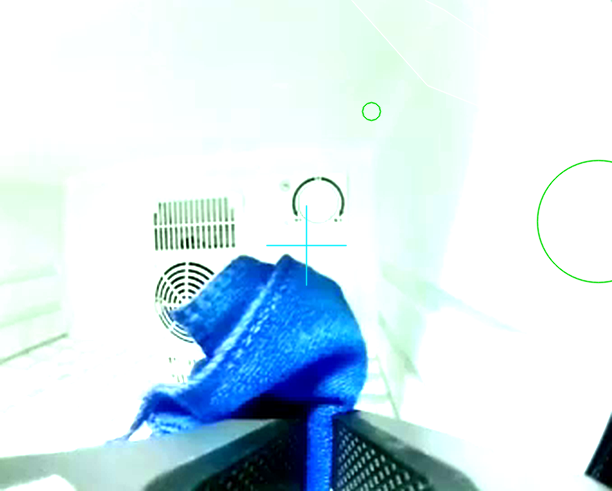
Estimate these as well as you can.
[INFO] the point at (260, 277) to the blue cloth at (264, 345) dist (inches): 1.0
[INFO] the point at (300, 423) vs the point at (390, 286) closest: point at (300, 423)
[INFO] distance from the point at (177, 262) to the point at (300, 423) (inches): 8.3
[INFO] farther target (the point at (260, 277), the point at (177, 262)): point at (177, 262)
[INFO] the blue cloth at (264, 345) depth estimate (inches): 3.5
